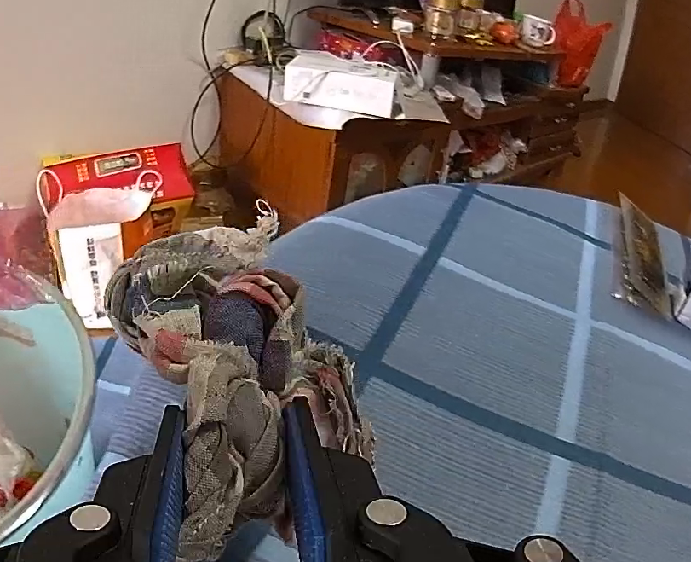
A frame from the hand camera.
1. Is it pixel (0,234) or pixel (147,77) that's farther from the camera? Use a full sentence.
Of pixel (0,234) and pixel (147,77), the one with the larger depth is pixel (147,77).
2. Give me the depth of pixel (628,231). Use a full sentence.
Measured from the camera, pixel (628,231) is 38.7 centimetres away.
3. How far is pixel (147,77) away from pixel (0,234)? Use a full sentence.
As the crow flies, pixel (147,77) to pixel (0,234) is 128.7 centimetres.
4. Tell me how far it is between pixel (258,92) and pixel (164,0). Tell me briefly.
Straight-line distance, pixel (258,92) to pixel (164,0): 35.4 centimetres.
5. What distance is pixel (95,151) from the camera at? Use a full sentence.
The image puts pixel (95,151) at a depth of 125.3 centimetres.
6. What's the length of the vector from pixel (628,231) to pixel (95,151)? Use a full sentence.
Going straight from pixel (628,231) to pixel (95,151) covers 127.8 centimetres.
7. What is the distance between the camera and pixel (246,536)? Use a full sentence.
Along the camera's viewing axis, pixel (246,536) is 16.6 centimetres out.
